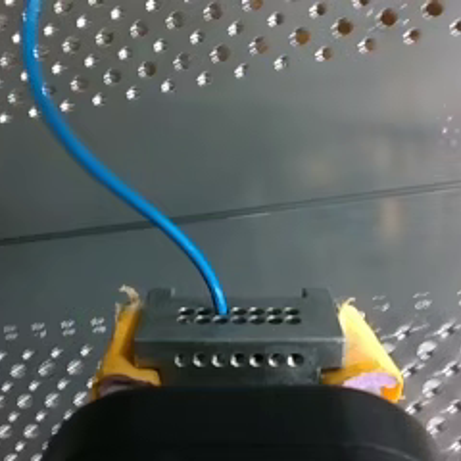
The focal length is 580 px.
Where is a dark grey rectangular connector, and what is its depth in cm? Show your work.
Location: (267, 344)
Edges: (135, 338), (342, 336)
Span in the image = √((342 − 135)² + (338 − 336)²) = 207 px
True span ≈ 4.0 cm
Distance from the camera = focal length × true span / span in the image = 580 × 4.0 / 207 = 11.2 cm
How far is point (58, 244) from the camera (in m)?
0.332
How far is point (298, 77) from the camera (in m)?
0.279
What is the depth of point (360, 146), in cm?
27.7
